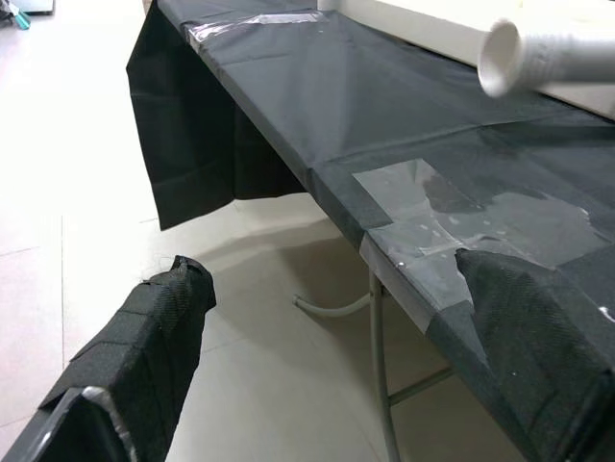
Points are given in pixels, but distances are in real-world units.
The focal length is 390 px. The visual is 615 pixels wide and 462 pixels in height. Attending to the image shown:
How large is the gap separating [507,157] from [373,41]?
0.893 ft

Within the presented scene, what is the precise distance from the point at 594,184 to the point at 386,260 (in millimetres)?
165

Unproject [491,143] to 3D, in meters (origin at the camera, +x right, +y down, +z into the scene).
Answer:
(0.133, -0.067, 0.295)

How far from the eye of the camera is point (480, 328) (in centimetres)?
9.4

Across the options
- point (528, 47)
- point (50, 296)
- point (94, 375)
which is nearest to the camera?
point (94, 375)

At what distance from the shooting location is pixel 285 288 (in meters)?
1.07

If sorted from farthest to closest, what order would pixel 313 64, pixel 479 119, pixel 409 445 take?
pixel 409 445, pixel 313 64, pixel 479 119

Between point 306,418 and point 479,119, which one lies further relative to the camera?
point 306,418

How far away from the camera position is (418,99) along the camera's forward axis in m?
0.35

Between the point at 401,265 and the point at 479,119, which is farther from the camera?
the point at 479,119

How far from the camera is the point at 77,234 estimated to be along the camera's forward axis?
3.856 ft

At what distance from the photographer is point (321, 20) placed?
537 mm

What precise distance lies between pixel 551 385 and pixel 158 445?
0.07 m

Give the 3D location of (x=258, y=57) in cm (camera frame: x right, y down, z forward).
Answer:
(-6.1, -18.8, 41.9)

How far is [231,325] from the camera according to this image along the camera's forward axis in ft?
3.16

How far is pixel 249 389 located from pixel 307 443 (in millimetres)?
165

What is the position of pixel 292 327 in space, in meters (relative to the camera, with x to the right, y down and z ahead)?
(-0.056, 0.235, 0.974)

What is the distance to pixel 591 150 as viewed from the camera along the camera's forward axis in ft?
0.97

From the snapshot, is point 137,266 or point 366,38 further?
point 137,266

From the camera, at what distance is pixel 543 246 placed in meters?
0.21

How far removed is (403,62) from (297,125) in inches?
7.74

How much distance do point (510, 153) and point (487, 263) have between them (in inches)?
9.00

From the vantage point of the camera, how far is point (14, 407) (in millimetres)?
796
